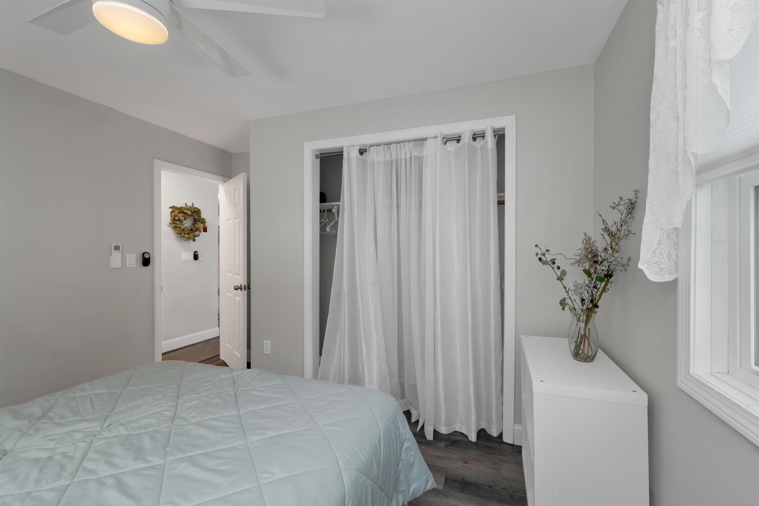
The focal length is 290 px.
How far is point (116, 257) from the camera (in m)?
2.43
